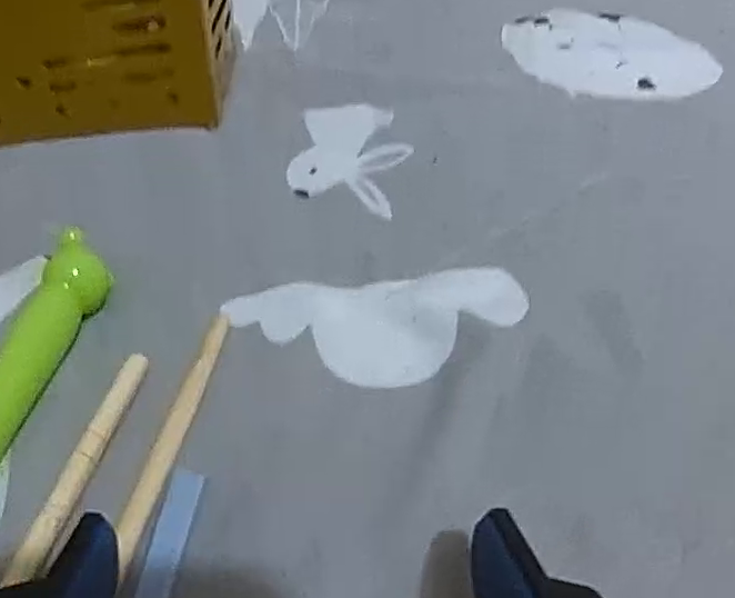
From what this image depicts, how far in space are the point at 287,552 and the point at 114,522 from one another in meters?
0.038

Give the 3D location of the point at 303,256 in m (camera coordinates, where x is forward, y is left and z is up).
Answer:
(0.192, 0.018, 0.012)

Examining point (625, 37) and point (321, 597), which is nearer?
point (321, 597)

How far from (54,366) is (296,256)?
73mm

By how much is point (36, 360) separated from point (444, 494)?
101 mm

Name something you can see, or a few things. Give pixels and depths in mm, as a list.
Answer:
- green-handled utensil (23, 378): 148 mm

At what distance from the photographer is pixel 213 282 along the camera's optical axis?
0.185 m

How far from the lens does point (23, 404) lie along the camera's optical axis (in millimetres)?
146

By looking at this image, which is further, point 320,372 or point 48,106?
point 48,106

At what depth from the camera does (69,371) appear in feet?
0.529

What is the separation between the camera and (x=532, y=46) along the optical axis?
29.0cm

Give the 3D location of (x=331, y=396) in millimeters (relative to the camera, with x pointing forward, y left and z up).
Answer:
(158, 8, -23)

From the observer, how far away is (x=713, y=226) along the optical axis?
0.206 metres

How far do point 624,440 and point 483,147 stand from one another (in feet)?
0.390

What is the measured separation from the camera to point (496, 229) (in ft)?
0.660

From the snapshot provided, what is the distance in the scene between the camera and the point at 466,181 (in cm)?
21.7

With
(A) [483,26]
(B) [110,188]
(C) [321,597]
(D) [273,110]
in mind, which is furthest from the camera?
(A) [483,26]

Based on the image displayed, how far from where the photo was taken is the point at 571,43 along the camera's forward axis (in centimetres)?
29.5
